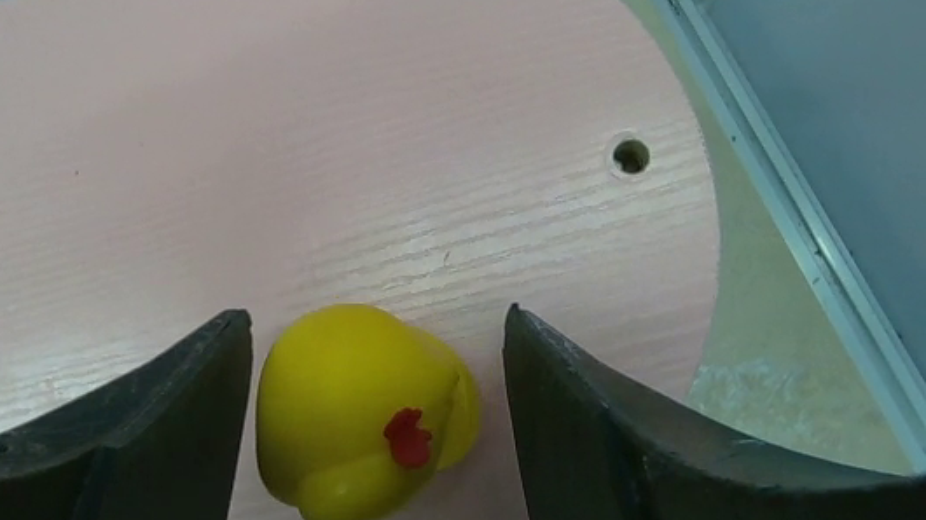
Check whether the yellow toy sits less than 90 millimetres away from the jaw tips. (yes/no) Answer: Yes.
